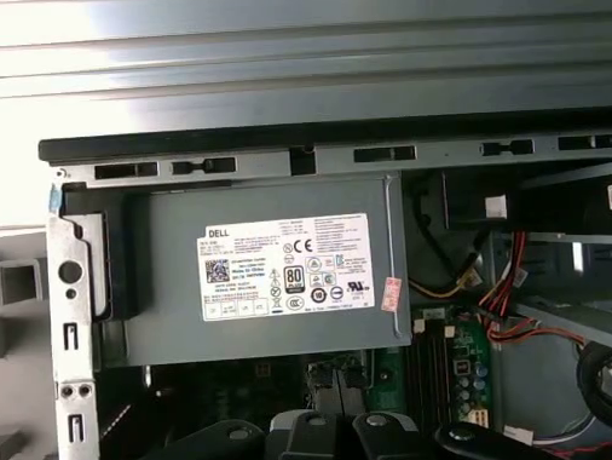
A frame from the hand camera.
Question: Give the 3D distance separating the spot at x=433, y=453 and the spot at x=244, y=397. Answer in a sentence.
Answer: A string stretched from the spot at x=433, y=453 to the spot at x=244, y=397 would measure 270 millimetres.

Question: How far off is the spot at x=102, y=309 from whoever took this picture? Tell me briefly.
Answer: The depth of the spot at x=102, y=309 is 200 millimetres.

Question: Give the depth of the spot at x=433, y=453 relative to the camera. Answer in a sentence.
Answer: The spot at x=433, y=453 lies at roughly 102 millimetres from the camera.

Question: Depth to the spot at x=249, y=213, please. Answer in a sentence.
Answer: The distance between the camera and the spot at x=249, y=213 comes out to 215 millimetres.

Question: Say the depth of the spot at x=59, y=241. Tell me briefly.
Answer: The depth at the spot at x=59, y=241 is 197 millimetres.

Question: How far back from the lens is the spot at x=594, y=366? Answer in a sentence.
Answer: The distance between the camera and the spot at x=594, y=366 comes out to 307 millimetres.

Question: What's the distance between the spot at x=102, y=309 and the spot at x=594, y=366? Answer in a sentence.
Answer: The distance from the spot at x=102, y=309 to the spot at x=594, y=366 is 295 millimetres.

